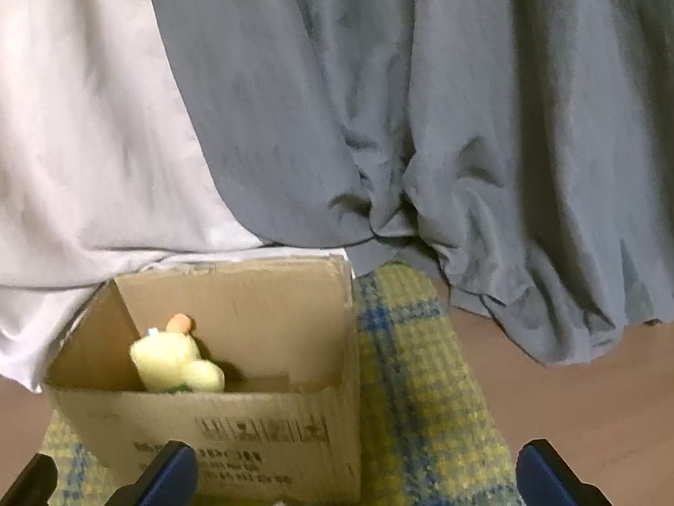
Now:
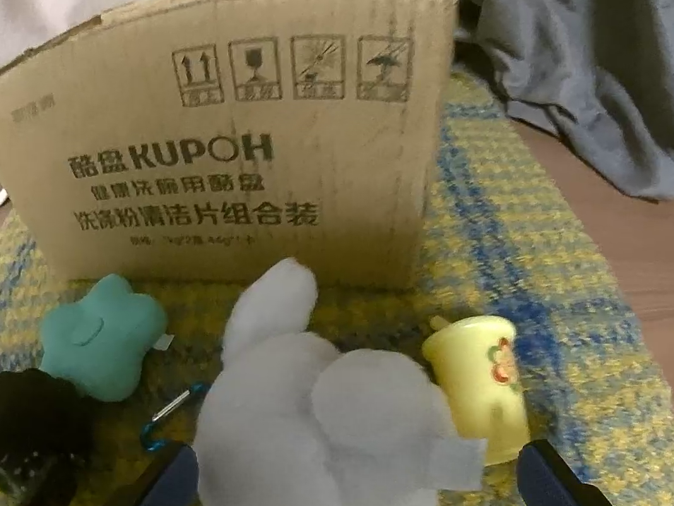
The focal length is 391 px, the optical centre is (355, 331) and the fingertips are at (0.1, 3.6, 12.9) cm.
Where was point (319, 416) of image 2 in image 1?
out of view
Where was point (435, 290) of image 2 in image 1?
[375, 501]
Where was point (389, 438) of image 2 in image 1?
out of view
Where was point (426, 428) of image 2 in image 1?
out of view
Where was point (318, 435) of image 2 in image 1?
out of view
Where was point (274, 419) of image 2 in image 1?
out of view
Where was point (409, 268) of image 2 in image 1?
[354, 494]
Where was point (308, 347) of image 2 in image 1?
out of view
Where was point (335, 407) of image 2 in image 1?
out of view
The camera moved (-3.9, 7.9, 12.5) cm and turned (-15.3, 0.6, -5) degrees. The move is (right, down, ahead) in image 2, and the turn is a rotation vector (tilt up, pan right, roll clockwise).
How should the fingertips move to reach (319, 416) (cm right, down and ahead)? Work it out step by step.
Same point in image 1: out of view, so can't triangulate
Depth by eye ~ 11.3 cm
Right of the camera = (x - centre x) * depth / focal length = (319 - 355) * 11.3 / 391 = -1.0 cm
Down from the camera = (y - centre y) * depth / focal length = (416 - 331) * 11.3 / 391 = 2.5 cm
From the fingertips = (right, down, depth) - fingertips = (-1.0, 2.5, 11.3) - (0.1, 3.6, 12.9) = (-1.1, -1.1, -1.6) cm
Between the fingers? maybe
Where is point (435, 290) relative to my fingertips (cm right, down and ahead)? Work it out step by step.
Same point in image 1: (375, 501)
Lens distortion: too large to triangulate
Depth by eye ~ 20.8 cm
Right of the camera = (x - centre x) * depth / focal length = (435 - 355) * 20.8 / 391 = 4.3 cm
Down from the camera = (y - centre y) * depth / focal length = (290 - 331) * 20.8 / 391 = -2.2 cm
From the fingertips = (right, down, depth) - fingertips = (4.3, -2.2, 20.8) - (0.1, 3.6, 12.9) = (4.2, -5.8, 7.9) cm
Between the fingers? no
